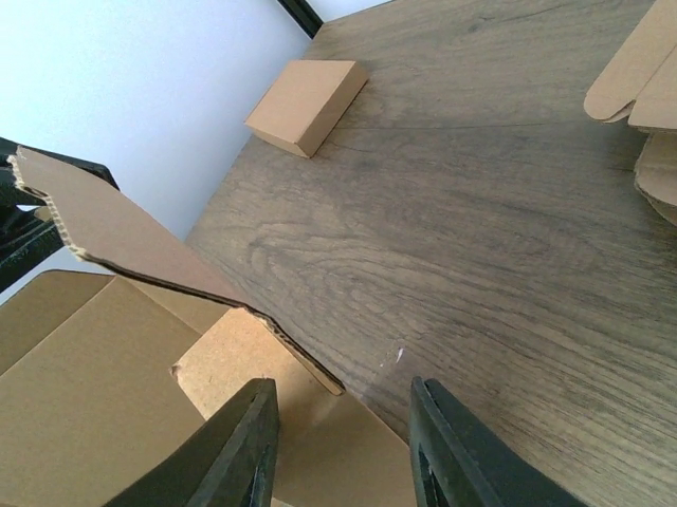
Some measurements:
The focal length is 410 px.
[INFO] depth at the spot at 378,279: 37 cm
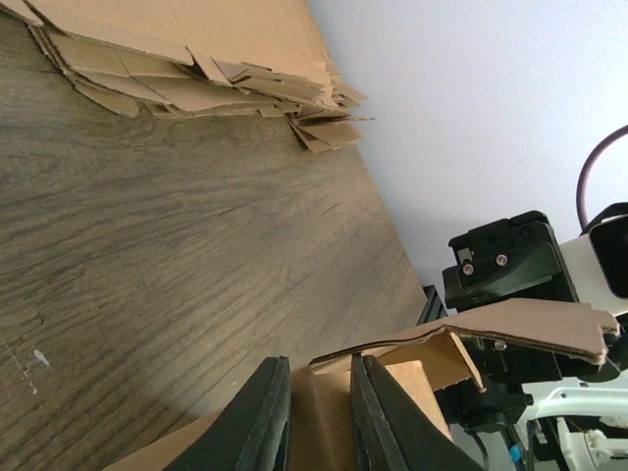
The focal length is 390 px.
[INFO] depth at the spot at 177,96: 34 cm
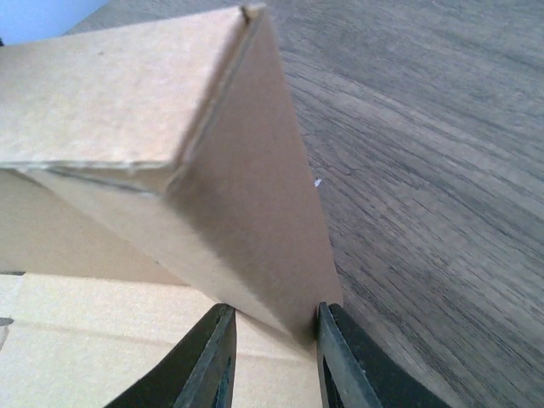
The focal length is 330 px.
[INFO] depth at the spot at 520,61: 19 cm
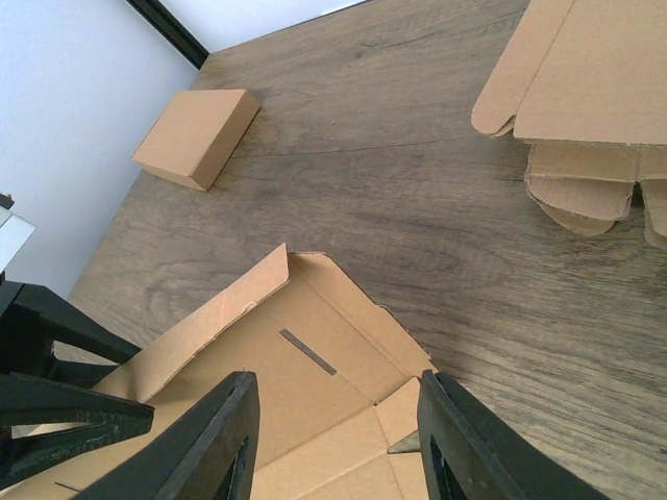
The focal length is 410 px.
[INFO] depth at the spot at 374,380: 24 cm
